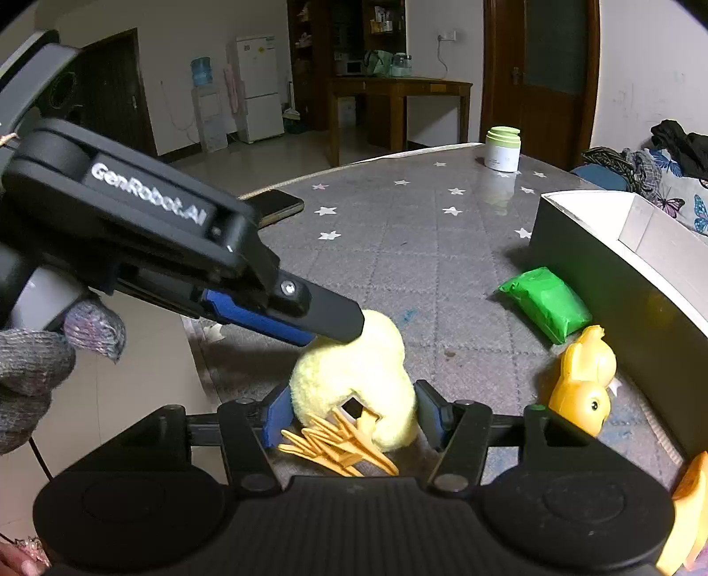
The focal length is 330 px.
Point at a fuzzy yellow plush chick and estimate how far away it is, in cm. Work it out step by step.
Pixel: (332, 372)
Edges: (292, 400), (406, 373)
Apparent size = √((406 − 292)² + (400 − 373)²) = 117 px
Real size ≈ 4.6 cm
Distance from the camera = focal length × real size ÷ apparent size = 330 × 4.6 ÷ 117 = 13.0 cm
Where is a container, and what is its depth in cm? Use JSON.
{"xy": [502, 153], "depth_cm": 47.2}
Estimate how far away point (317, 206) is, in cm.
38.4
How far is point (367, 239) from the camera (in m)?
0.32
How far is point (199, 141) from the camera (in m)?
3.65
